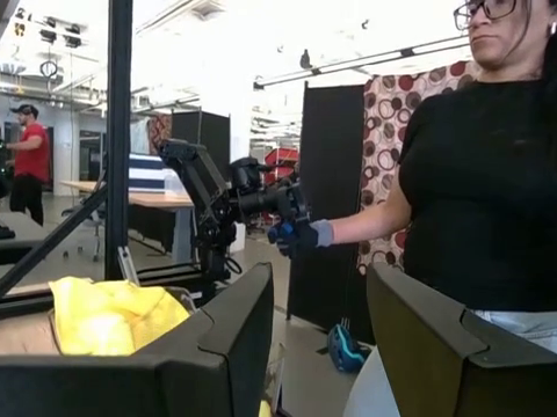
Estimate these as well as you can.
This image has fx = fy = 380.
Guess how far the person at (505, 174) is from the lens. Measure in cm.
61.9 cm
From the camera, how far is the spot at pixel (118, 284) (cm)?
47.1 cm
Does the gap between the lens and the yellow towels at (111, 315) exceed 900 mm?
No
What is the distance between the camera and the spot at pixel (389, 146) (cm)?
237.7 cm
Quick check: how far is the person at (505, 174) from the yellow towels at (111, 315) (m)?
0.622 m
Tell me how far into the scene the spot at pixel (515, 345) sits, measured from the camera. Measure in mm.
60 mm
